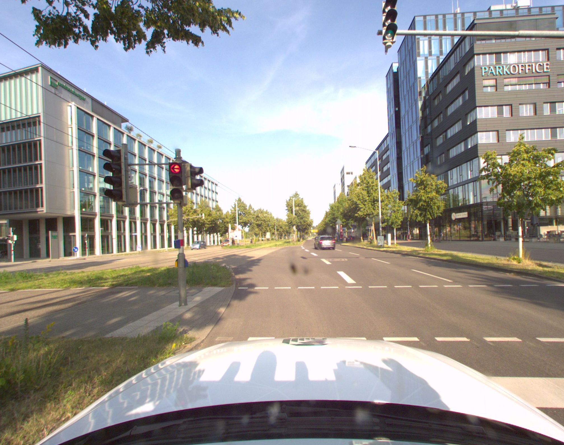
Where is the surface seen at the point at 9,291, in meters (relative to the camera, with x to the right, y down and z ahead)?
(-8.51, 2.18, 9.16)

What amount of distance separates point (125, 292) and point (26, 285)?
16.1 ft

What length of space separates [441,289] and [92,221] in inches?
2333

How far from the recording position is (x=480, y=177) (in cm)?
1229

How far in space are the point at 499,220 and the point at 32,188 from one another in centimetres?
7017

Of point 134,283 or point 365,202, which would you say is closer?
point 134,283

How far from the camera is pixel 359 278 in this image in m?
9.32

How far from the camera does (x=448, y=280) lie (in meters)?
8.23

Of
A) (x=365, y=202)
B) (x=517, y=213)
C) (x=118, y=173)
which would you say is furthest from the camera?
(x=365, y=202)

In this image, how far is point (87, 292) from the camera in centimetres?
820

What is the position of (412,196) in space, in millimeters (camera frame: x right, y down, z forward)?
(9688, -1887, 19583)

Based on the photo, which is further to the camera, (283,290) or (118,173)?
(283,290)

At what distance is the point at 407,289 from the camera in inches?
281

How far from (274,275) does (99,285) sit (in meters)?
5.76

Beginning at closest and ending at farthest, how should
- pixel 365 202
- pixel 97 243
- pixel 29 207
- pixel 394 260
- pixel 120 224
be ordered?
pixel 394 260, pixel 365 202, pixel 29 207, pixel 97 243, pixel 120 224

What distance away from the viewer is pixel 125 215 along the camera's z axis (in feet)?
192

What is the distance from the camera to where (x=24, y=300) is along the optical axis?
7.43 metres

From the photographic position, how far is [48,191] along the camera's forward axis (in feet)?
141

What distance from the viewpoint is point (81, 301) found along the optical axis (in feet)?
22.8

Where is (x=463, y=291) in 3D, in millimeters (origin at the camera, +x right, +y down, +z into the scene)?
(4706, 1760, 6644)

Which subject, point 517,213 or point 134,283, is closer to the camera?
point 134,283

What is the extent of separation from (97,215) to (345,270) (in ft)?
173

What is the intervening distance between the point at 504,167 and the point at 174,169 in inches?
515
